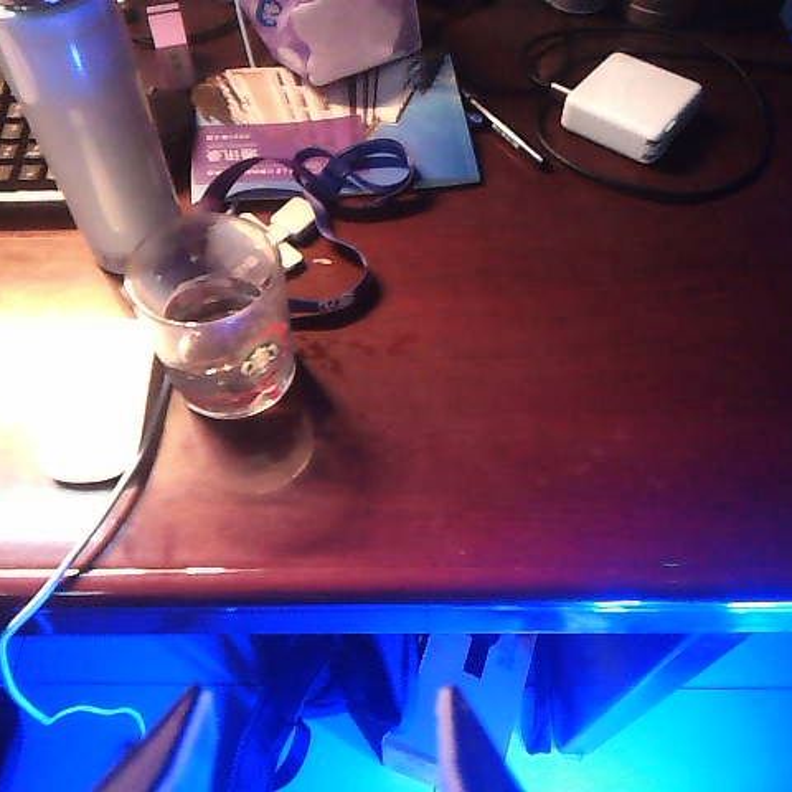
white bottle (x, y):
column 78, row 124
